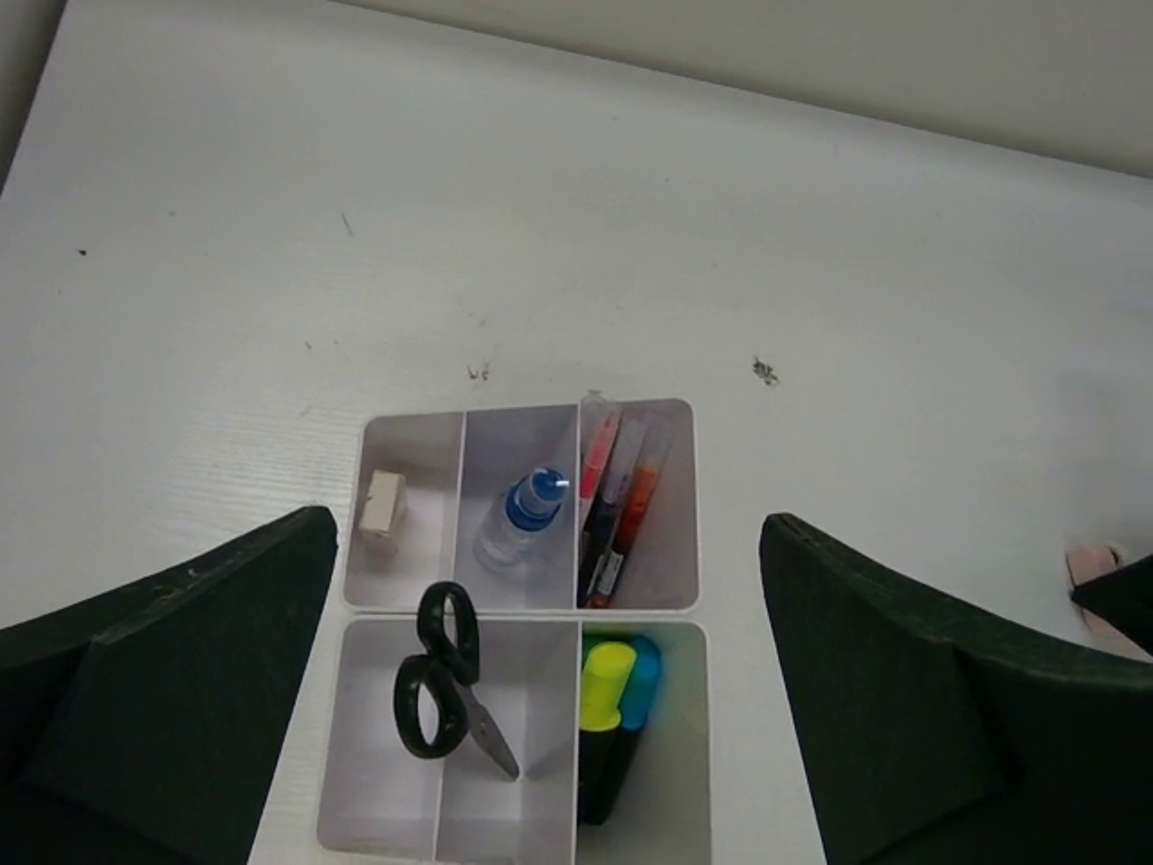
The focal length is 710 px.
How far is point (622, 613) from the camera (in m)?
0.285
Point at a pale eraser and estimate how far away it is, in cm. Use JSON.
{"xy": [382, 514], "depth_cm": 33.7}
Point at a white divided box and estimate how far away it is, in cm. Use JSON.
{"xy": [390, 802], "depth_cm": 34.7}
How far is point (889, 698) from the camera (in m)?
0.089
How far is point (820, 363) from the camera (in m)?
0.502
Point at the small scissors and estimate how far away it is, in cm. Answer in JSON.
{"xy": [445, 667], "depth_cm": 26.2}
